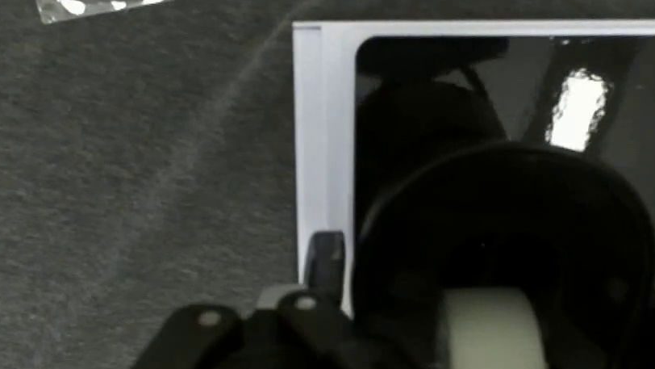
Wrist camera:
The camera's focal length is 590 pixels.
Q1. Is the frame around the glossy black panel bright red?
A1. No, the frame around the glossy panel is white or light grey.

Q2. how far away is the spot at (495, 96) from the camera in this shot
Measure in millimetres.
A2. 175

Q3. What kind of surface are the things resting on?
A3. They are resting on a dark grey surface with a slightly mottled, streaky look.

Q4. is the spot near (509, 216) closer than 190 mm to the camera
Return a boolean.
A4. true

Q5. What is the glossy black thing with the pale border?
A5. It looks like a flat, shiny black panel set in a white or light grey frame, though its exact use isn't clear.

